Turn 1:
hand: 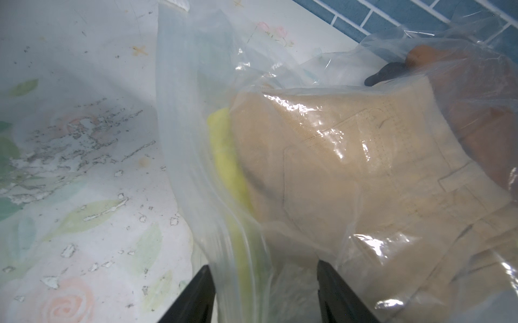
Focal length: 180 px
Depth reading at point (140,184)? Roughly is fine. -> about 8 inches
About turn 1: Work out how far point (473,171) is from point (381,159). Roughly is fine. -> about 4 inches
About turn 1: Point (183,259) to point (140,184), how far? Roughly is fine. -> about 4 inches
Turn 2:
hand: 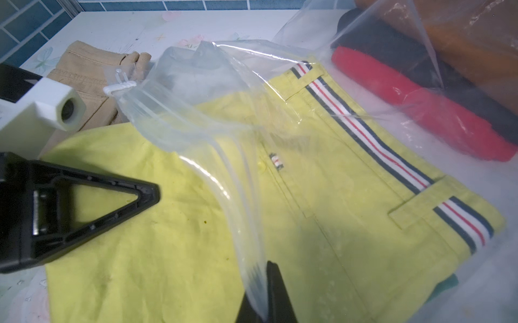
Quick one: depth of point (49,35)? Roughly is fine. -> about 21 inches
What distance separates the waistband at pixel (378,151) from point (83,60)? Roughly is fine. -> about 20 inches
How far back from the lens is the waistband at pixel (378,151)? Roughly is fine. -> about 7 inches
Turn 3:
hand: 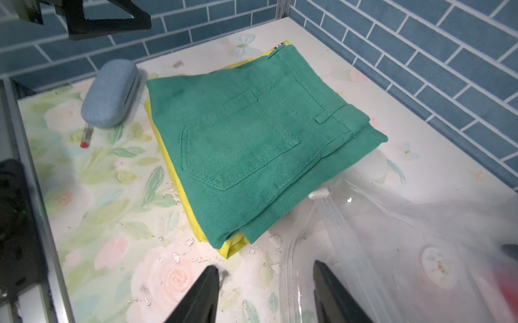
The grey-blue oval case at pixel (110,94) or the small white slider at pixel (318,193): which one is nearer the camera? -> the small white slider
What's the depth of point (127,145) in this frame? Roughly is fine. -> about 13 inches
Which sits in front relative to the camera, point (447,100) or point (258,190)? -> point (258,190)
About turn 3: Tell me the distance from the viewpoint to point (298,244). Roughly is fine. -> about 11 inches
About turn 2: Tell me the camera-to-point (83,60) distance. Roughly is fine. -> about 13 inches
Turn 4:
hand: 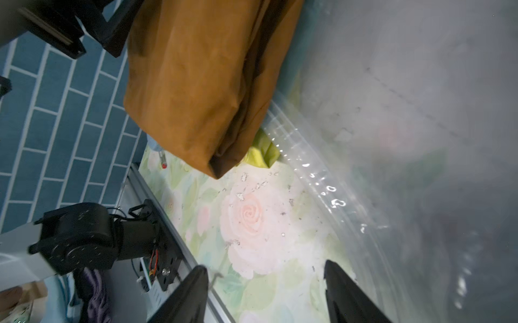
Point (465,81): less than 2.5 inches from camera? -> no
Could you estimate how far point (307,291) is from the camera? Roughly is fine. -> about 7 inches
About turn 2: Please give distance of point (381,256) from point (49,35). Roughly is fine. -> about 36 inches
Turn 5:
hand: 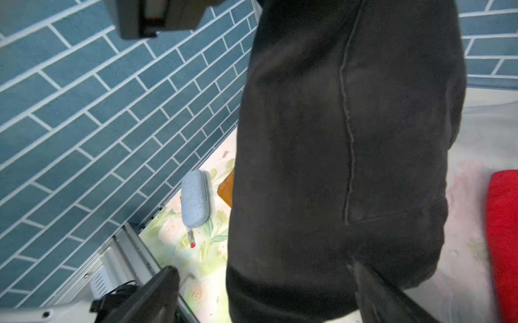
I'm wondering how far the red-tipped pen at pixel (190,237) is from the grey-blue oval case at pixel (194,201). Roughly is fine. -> about 3 inches
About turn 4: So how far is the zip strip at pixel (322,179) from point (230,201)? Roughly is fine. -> about 5 inches
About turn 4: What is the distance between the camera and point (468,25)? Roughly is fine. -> about 5 inches
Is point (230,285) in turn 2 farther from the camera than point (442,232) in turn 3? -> no
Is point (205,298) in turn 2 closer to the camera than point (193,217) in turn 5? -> yes
